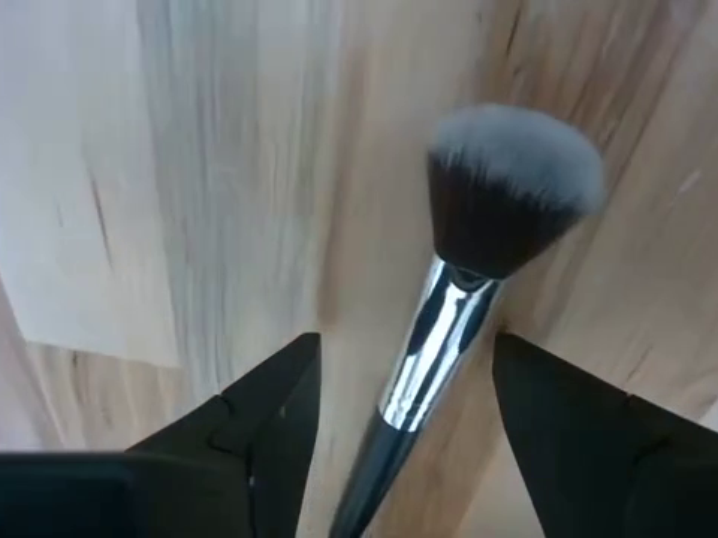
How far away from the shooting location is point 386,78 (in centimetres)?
8.1

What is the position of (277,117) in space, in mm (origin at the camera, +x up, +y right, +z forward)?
(27, -15, 87)

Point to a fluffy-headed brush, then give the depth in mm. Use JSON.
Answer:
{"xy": [474, 269], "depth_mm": 93}

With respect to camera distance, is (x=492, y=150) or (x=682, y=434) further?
(x=492, y=150)

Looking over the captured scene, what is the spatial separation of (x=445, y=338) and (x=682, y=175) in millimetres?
54

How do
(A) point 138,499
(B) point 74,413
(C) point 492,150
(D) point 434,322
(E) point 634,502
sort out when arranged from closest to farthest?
(A) point 138,499 < (E) point 634,502 < (C) point 492,150 < (D) point 434,322 < (B) point 74,413

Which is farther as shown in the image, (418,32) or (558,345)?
(558,345)

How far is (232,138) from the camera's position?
0.296 ft

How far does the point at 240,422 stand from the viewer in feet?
0.216

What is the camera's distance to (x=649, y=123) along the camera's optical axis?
0.261 ft

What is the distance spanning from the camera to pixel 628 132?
0.081 meters

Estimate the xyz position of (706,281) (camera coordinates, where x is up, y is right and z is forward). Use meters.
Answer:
(-0.003, 0.069, 0.094)

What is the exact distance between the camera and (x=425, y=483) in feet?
0.468

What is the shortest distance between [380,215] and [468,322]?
0.029 meters

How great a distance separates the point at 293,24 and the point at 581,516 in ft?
0.291

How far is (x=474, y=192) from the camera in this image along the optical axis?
0.284ft

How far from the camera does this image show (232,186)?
9.6cm

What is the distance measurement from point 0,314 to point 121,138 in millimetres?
67
